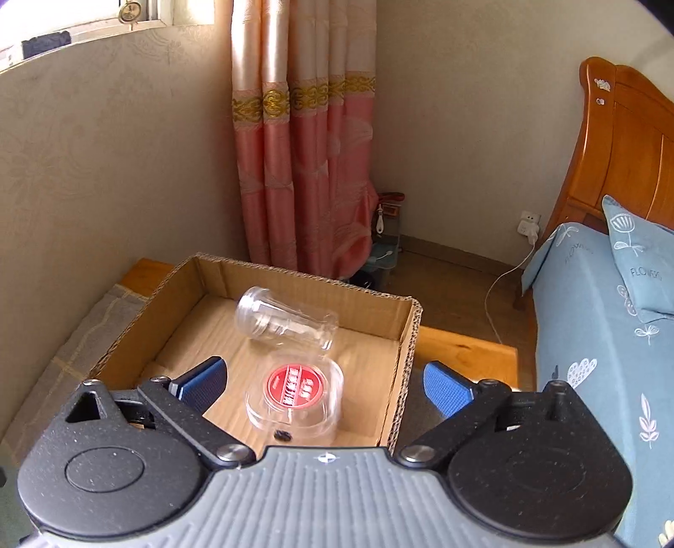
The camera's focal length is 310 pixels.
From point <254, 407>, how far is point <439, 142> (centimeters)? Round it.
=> Roughly 111 centimeters
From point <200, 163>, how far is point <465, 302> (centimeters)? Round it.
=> Roughly 104 centimeters
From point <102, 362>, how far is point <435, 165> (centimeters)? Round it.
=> Roughly 118 centimeters
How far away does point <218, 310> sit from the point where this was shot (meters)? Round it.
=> Roughly 0.35 meters
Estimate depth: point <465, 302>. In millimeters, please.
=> Roughly 1147 millimeters
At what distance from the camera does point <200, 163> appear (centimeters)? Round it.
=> Roughly 53 centimeters
